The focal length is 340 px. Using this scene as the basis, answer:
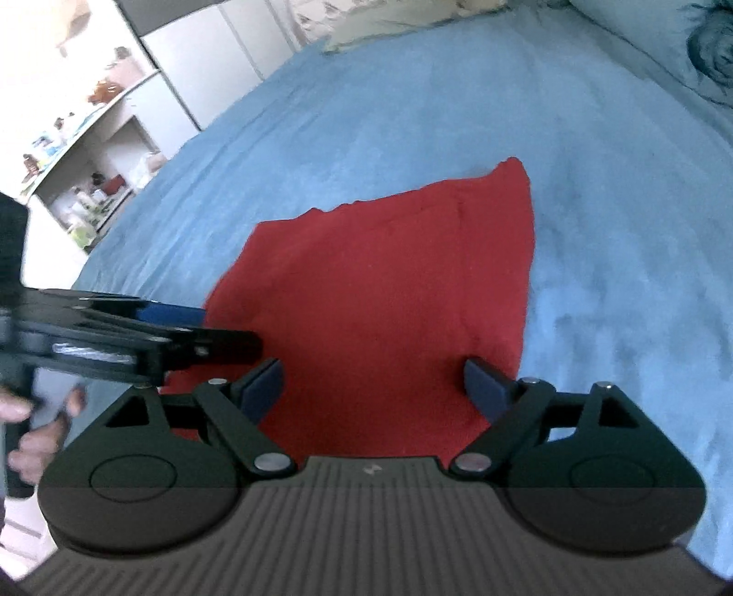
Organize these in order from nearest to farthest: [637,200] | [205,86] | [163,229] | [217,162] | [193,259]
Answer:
1. [637,200]
2. [193,259]
3. [163,229]
4. [217,162]
5. [205,86]

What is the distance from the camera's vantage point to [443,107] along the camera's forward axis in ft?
1.306

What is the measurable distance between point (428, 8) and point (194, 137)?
0.869 metres

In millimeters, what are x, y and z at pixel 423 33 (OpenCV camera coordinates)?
(157, -815, 821)

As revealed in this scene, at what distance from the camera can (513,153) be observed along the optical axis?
278 millimetres

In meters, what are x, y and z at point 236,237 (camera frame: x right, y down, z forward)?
(-0.148, -0.063, 0.346)

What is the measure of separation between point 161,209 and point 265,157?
0.248 m

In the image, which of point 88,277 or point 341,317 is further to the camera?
point 88,277

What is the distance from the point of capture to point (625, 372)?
13.1 centimetres

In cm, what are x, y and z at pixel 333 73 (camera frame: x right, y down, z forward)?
(-10.6, -60.2, 78.0)

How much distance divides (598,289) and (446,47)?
0.763 metres

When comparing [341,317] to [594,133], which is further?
[594,133]

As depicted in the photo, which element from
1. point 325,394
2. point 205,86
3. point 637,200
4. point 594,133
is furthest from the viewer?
point 205,86

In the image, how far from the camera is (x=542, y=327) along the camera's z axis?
0.166 meters

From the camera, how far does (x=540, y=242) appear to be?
202mm

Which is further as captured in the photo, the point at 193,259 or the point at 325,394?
the point at 193,259

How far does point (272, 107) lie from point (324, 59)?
444 millimetres

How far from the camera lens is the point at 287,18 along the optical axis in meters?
1.242

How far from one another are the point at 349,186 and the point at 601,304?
254 millimetres

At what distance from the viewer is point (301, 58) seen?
1.160m

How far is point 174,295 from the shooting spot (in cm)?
32.3

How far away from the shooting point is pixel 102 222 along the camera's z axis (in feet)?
3.281

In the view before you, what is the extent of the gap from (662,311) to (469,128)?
0.282 meters
